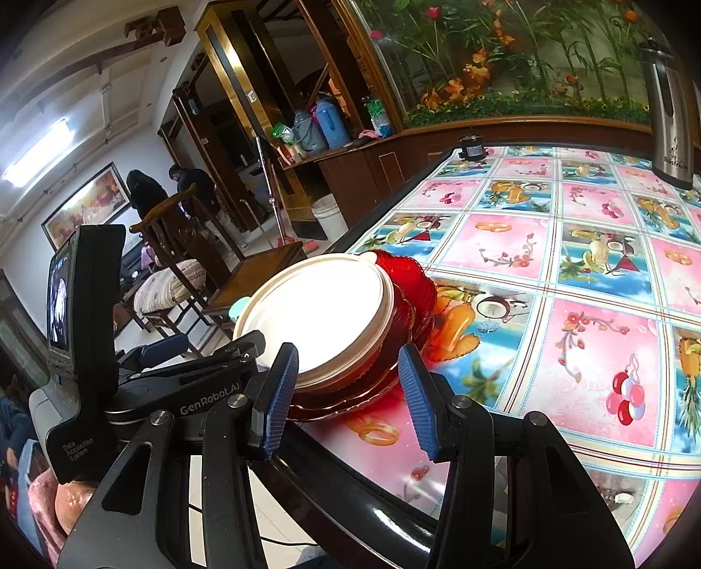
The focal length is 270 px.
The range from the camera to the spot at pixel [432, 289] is 21.5 centimetres.
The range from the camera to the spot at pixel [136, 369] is 14.6 centimetres.
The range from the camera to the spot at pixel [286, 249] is 123.2 centimetres.
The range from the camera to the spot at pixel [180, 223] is 106.9 centimetres.
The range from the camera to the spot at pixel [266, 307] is 25.5 centimetres.
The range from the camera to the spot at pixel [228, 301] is 105.4 centimetres.
